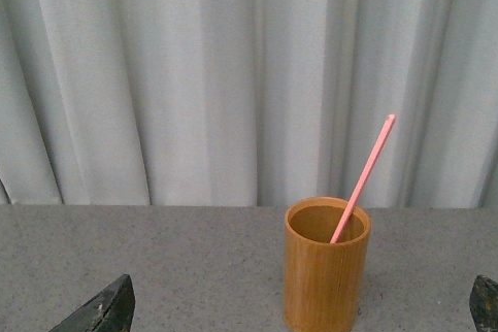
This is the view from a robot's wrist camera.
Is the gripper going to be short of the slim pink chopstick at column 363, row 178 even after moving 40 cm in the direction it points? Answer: No
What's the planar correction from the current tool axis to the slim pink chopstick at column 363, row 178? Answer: The gripper should go 93 mm right and 122 mm down.
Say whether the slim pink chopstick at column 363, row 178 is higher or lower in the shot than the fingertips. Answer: In the shot, the slim pink chopstick at column 363, row 178 appears higher than the fingertips.
